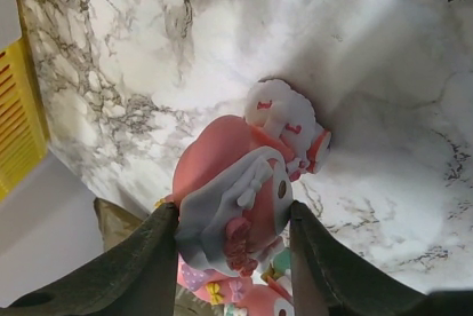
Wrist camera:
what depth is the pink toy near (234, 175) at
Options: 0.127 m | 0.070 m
0.127 m
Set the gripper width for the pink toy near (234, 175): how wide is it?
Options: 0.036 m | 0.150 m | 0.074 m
0.036 m
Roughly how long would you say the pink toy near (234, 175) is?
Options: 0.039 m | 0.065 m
0.065 m
